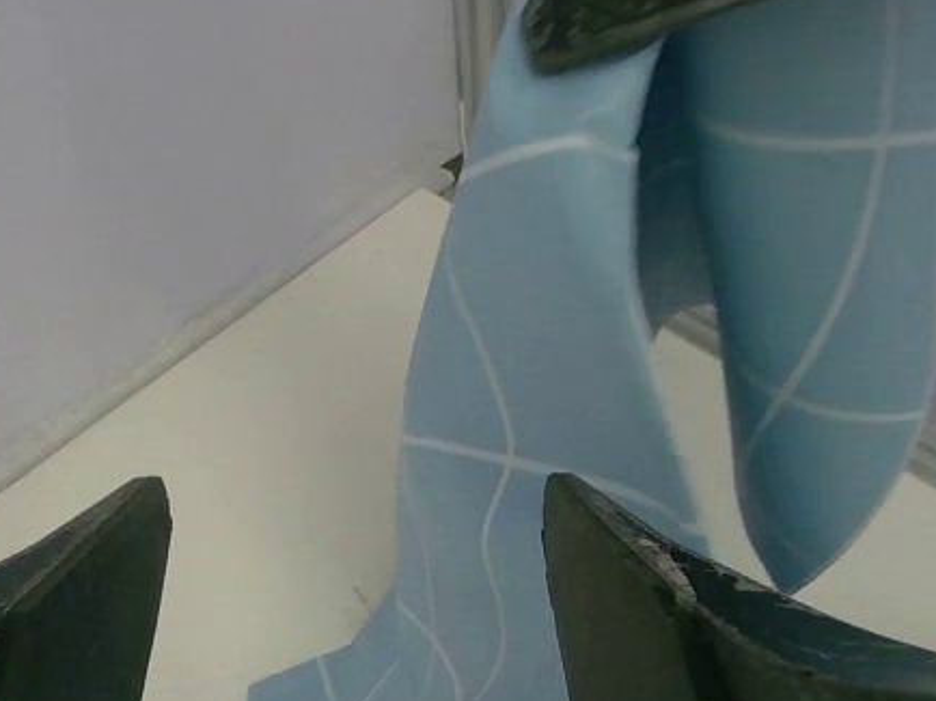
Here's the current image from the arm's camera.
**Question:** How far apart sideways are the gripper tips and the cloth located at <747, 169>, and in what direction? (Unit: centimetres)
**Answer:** Right 8.1 cm

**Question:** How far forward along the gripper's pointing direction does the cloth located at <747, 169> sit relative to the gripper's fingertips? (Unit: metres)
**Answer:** About 0.062 m

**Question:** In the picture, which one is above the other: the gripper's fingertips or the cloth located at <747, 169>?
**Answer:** The cloth located at <747, 169>

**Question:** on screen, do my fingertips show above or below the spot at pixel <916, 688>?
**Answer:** Above

